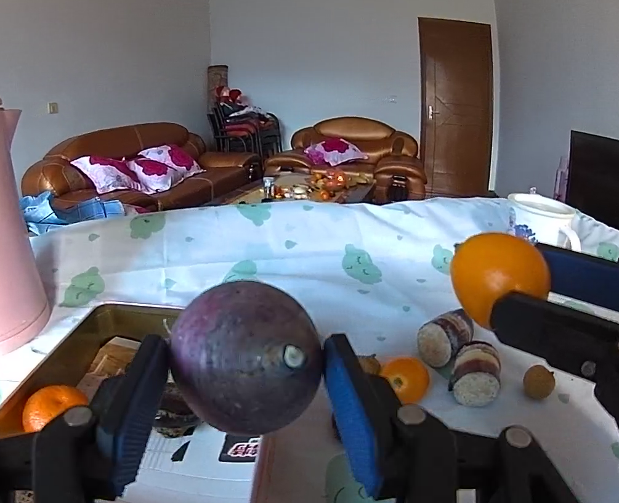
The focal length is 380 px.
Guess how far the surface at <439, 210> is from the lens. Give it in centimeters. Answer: About 51.5 cm.
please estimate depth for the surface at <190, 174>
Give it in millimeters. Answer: Roughly 2937 mm from the viewpoint.
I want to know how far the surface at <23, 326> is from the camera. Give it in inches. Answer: Depth: 10.5 in.
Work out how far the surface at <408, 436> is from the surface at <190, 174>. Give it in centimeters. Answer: The distance is about 310.3 cm.
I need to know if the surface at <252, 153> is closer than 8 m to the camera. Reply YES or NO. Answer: YES.
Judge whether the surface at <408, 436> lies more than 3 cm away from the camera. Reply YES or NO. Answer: YES.
